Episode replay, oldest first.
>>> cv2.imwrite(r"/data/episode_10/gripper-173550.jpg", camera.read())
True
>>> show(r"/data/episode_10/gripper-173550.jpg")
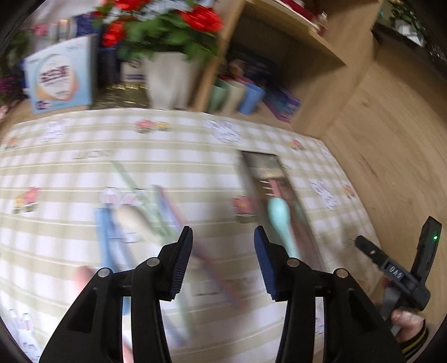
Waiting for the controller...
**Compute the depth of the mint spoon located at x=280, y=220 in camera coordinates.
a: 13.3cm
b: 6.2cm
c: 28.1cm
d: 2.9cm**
c

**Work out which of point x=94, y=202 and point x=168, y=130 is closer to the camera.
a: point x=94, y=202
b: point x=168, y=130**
a

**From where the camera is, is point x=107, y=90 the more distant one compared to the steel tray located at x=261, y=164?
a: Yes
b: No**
a

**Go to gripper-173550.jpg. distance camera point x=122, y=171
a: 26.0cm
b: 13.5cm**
a

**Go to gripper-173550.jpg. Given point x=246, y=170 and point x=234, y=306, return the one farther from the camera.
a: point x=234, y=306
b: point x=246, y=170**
b

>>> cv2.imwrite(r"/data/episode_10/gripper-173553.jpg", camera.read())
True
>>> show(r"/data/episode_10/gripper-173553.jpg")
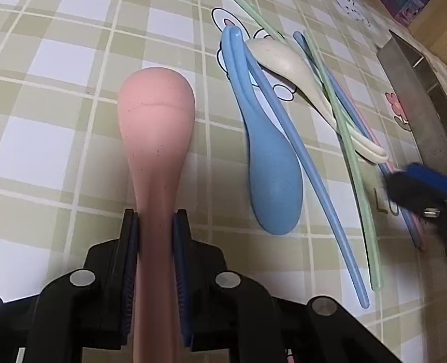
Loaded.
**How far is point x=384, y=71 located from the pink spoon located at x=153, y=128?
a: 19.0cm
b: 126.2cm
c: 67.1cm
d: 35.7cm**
d

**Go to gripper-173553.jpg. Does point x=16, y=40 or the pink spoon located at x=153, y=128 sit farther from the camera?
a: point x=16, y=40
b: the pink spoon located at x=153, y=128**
a

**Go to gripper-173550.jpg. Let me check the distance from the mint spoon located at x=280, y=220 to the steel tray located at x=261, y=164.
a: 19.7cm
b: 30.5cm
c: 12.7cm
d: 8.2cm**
c

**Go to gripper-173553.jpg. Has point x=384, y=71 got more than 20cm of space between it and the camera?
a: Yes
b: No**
a

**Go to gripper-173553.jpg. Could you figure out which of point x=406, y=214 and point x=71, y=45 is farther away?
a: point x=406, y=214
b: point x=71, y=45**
a

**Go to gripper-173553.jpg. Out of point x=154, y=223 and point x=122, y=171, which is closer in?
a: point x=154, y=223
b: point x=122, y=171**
a

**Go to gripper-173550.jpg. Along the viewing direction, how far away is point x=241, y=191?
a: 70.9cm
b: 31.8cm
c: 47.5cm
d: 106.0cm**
b

